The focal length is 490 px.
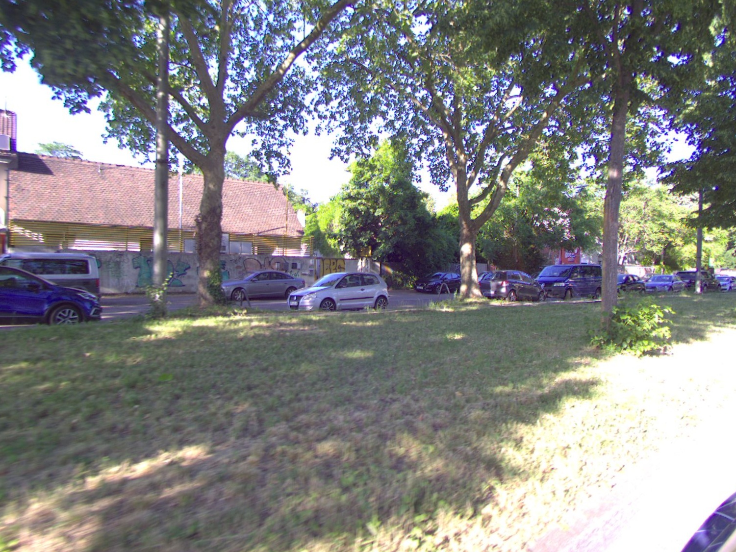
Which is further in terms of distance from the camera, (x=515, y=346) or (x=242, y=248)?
(x=242, y=248)

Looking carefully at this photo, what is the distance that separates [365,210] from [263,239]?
23.6ft

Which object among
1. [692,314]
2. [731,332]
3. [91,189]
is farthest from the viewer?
[91,189]

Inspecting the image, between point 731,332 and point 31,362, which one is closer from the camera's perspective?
point 31,362

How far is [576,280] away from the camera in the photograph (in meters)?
25.1

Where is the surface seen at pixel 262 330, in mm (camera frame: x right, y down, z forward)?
(-1899, 943, 8653)

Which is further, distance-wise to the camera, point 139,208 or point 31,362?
point 139,208

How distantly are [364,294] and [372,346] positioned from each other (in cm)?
919

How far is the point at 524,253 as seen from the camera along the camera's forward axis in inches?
1613

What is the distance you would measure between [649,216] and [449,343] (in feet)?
189

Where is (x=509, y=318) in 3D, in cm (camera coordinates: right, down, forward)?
(337, 97, 1189)

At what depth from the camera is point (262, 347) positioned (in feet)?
23.9

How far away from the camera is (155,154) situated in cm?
907

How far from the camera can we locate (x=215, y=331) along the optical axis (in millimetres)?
8320

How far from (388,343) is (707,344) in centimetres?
581

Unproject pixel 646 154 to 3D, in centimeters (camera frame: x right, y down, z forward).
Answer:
(1102, -465, 1998)

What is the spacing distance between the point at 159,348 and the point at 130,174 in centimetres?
2398

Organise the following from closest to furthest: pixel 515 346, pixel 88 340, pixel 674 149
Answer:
pixel 88 340, pixel 515 346, pixel 674 149

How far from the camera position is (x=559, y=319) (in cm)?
1220

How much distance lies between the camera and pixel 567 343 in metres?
8.69

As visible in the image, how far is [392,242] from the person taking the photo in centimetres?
3012

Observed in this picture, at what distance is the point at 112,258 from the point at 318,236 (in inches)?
633

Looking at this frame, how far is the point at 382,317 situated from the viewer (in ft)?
36.9
